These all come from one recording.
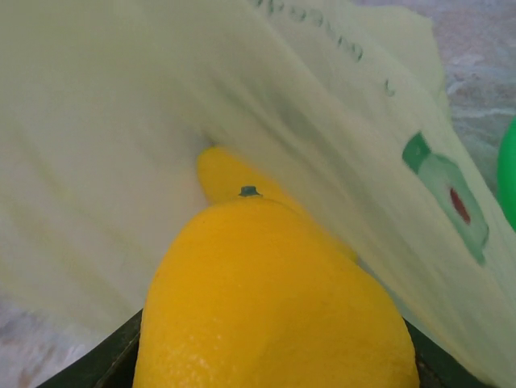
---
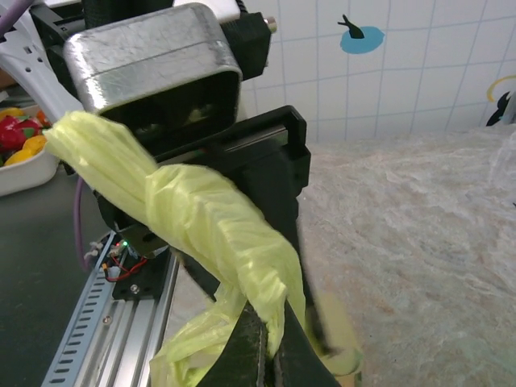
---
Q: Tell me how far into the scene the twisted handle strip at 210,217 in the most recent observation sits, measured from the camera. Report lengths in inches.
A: Approximately 3.5 inches
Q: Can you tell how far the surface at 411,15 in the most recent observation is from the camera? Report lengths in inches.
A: Approximately 23.2 inches
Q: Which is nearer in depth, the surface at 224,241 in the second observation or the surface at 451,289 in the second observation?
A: The surface at 224,241 in the second observation
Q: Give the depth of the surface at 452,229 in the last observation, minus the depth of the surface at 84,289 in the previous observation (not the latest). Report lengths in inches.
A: 9.7 inches
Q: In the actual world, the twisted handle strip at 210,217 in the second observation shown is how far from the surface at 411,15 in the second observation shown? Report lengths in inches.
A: Approximately 26.7 inches
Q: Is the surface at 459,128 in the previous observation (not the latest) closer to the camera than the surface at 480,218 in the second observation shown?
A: Yes
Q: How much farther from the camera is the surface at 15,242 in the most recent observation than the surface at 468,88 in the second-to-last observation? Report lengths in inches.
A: 11.3 inches
